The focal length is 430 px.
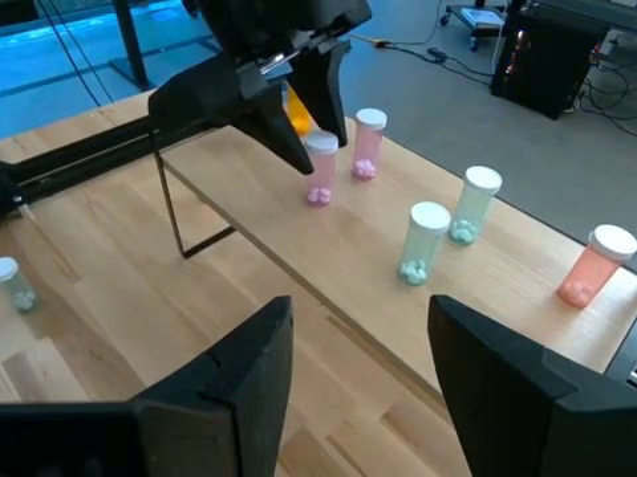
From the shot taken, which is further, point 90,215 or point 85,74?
point 85,74

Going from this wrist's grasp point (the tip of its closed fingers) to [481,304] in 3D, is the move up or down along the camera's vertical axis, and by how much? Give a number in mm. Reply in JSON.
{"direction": "down", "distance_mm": 29}

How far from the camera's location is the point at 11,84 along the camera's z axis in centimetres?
260.3

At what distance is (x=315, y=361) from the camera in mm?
438

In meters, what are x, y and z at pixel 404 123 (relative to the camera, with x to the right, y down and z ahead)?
(0.487, -0.651, 2.427)

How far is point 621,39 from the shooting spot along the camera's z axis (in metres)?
3.204

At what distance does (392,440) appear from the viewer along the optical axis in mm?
385

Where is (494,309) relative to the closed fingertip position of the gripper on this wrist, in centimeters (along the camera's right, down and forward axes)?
(11.4, 3.3, 19.8)

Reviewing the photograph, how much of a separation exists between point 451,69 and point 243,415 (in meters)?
3.284

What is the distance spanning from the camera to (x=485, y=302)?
1.019 feet

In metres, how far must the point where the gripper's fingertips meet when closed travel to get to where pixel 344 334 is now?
0.364

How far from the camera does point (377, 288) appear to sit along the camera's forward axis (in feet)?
1.039

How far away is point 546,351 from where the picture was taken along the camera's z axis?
0.073 m

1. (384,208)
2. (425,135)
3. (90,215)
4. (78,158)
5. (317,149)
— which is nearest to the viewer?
(317,149)

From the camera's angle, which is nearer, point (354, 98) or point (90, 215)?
point (90, 215)

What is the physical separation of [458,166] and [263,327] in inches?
87.61

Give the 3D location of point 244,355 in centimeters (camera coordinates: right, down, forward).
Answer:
(-1.2, 2.0, 7.2)

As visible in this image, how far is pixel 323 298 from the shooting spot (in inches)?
12.32

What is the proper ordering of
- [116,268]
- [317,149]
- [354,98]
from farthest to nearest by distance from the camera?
1. [354,98]
2. [116,268]
3. [317,149]

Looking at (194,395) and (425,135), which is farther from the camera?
(425,135)

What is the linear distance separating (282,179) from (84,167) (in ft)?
1.261

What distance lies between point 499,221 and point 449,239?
0.055 m

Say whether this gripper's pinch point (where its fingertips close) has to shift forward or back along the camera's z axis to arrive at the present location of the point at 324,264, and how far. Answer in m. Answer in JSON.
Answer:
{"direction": "forward", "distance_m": 0.222}

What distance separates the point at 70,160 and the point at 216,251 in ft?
0.947

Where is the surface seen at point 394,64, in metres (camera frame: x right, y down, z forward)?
(0.539, -1.229, 3.010)

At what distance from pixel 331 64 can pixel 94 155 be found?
452 mm

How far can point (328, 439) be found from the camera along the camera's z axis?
38.3cm
